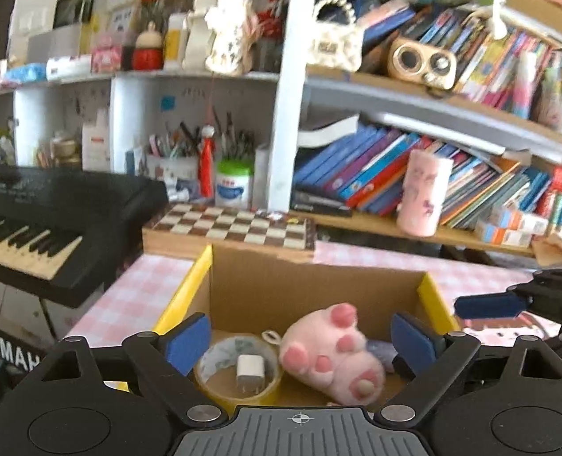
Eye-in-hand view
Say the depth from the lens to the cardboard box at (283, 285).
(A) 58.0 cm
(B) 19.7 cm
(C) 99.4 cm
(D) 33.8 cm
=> D
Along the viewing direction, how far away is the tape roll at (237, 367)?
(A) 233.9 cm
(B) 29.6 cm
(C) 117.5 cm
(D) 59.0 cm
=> B
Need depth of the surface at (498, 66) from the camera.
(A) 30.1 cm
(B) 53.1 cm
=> B
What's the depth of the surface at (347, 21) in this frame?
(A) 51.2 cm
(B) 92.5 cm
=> A
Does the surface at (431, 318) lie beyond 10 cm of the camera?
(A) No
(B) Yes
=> B
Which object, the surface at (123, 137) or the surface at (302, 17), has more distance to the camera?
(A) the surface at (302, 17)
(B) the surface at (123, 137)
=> B
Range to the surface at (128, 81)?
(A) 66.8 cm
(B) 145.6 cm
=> A
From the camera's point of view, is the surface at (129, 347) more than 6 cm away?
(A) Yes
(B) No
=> A
